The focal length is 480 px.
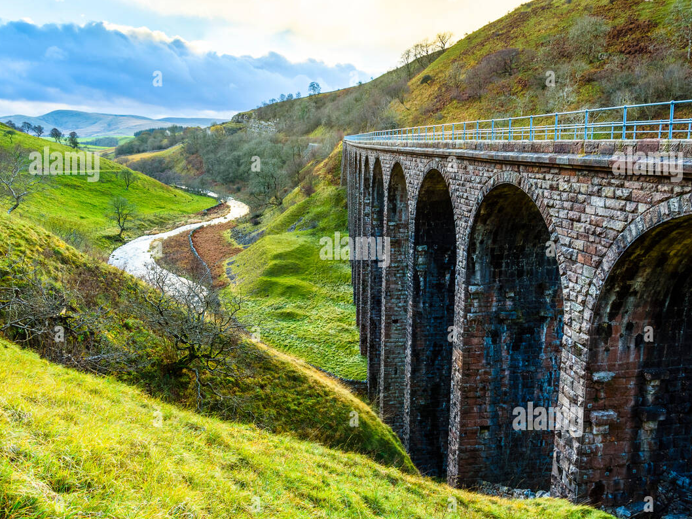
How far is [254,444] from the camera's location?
10.5 m

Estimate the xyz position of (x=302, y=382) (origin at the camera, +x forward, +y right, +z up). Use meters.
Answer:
(17.70, -1.63, -4.62)

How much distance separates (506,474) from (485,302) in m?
6.13

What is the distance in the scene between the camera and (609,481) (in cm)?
983

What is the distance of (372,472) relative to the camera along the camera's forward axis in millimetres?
10940

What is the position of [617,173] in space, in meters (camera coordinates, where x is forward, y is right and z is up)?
(8.53, 4.88, 1.54)

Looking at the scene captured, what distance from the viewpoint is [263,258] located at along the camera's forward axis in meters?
48.1

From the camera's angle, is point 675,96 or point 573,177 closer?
point 573,177

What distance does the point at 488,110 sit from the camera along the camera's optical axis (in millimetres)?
57727

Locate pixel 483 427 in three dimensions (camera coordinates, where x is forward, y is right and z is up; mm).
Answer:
(15563, 4588, -5588)

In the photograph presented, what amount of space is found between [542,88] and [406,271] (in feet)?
127

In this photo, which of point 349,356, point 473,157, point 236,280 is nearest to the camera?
point 473,157

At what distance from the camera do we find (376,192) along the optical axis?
30.5 m

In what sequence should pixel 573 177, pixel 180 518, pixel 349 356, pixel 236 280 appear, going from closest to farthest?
pixel 180 518, pixel 573 177, pixel 349 356, pixel 236 280

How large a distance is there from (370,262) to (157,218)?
57.8m

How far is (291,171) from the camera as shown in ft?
253

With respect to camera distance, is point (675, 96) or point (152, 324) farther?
point (675, 96)

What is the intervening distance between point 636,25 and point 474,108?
60.6 feet

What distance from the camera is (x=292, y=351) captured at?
30700 millimetres

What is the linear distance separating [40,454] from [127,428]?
3.03 m

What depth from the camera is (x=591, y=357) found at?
9408mm

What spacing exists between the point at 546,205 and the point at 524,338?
6.43 m

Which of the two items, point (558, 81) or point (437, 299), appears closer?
point (437, 299)
